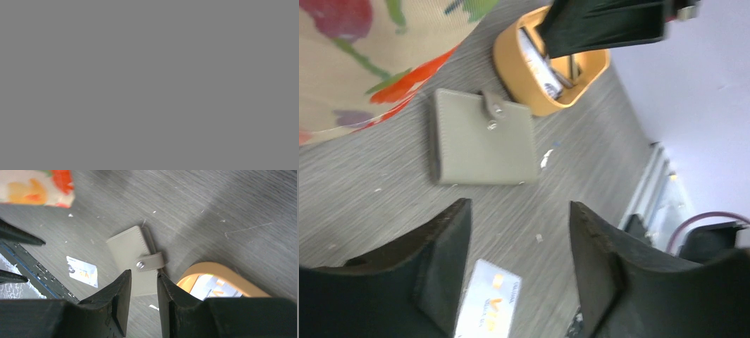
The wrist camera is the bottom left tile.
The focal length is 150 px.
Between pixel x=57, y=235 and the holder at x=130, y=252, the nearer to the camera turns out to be the holder at x=130, y=252.
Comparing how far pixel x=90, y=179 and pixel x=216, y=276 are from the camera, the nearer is pixel x=216, y=276.
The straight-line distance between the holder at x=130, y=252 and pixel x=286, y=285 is one hundred ninety-four millimetres.
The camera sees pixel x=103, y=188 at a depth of two hundred thirty millimetres.
